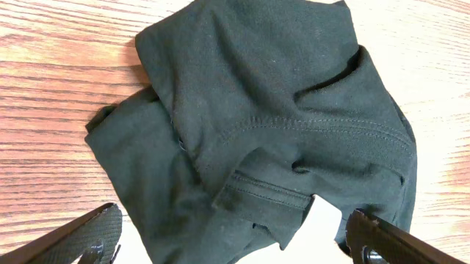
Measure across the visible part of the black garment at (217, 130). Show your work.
Physical size: about 19.1 cm
Endpoints: (94, 152), (393, 101)
Apparent size = sqrt((393 - 94)^2 + (152 - 101)^2) = 303 px
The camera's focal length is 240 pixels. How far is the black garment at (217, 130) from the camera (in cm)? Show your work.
Depth = focal length * physical size / apparent size = 240 * 19.1 / 303 = 15.1 cm
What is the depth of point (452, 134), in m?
0.290
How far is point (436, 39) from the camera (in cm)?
25.7
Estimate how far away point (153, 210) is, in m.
0.154
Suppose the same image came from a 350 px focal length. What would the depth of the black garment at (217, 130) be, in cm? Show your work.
Depth = focal length * physical size / apparent size = 350 * 19.1 / 303 = 22.1 cm
